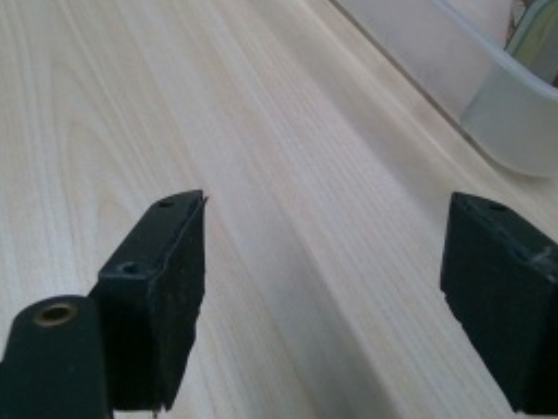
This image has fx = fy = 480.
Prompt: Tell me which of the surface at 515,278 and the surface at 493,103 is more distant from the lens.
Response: The surface at 493,103 lies farther out.

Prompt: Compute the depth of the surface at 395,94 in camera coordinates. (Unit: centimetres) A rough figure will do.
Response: Estimated at 19 centimetres.

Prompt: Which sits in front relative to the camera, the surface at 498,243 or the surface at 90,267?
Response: The surface at 498,243 is the nearer one.

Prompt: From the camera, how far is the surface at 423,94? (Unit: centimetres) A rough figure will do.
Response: 19 centimetres.

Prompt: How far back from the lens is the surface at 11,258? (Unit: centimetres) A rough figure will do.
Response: It's about 17 centimetres away.

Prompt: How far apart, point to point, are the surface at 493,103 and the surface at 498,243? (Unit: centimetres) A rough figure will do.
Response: They're about 8 centimetres apart.

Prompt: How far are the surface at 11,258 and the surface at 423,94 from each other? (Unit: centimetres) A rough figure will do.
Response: That's roughly 17 centimetres.

